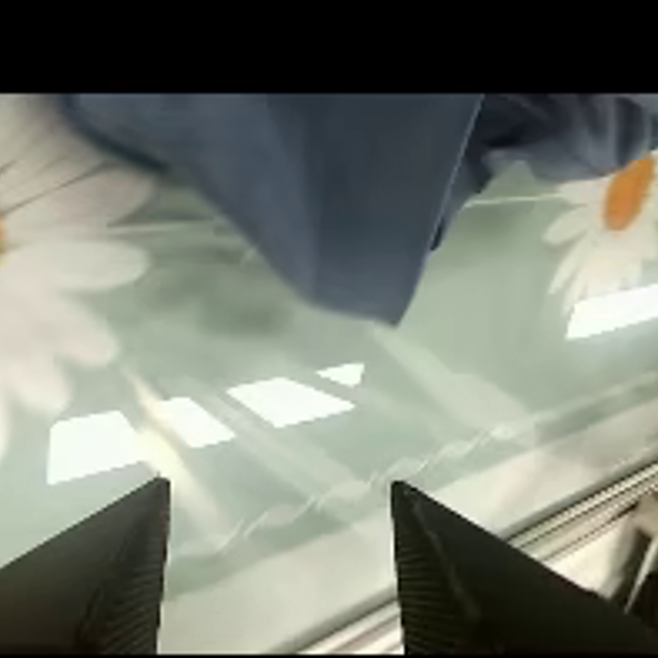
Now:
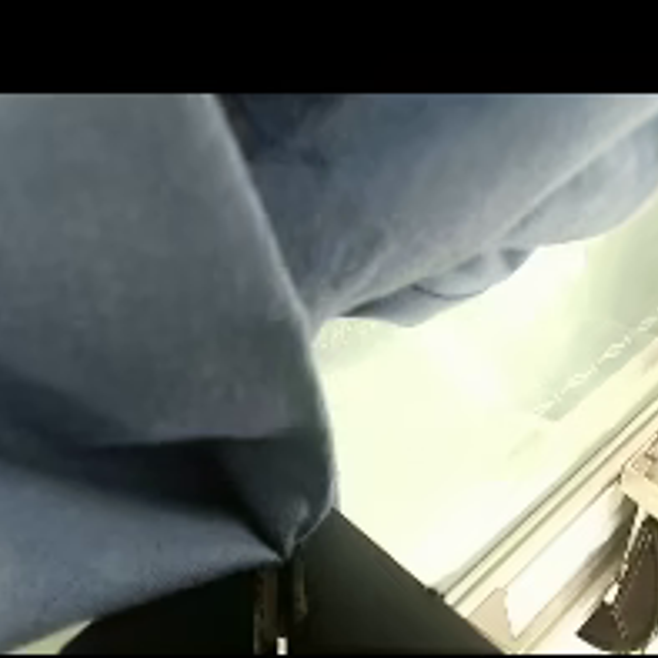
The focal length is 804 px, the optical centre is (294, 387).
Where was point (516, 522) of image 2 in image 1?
[550, 510]
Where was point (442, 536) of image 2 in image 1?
[494, 482]
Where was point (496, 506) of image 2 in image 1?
[538, 480]
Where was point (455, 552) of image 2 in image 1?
[500, 509]
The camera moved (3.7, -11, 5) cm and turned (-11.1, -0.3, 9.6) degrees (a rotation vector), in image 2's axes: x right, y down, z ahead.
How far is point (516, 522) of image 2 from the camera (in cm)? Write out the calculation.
In image 1: (550, 510)
Lens distortion: small
Corrected for the turn = (550, 510) rotated by (11.1, 0.3, -9.6) degrees = (557, 310)
Disparity in y = 310 - 522 = -212 px
Pixels from centre = 310 - 387 = -77 px
Depth = (focal length · move down - pixels from centre · move ahead) / disparity = (804 · (-11) - (-77) · 5) / (-212) = (-8844 - (-385)) / (-212) = -8459 / (-212) = 39.9 cm
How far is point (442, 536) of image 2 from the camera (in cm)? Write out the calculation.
In image 1: (494, 482)
Lens distortion: small
Corrected for the turn = (494, 482) rotated by (11.1, 0.3, -9.6) degrees = (498, 291)
Disparity in y = 291 - 536 = -245 px
Pixels from centre = 291 - 387 = -96 px
Depth = (focal length · move down - pixels from centre · move ahead) / disparity = (804 · (-11) - (-96) · 5) / (-245) = (-8844 - (-480)) / (-245) = -8364 / (-245) = 34.1 cm
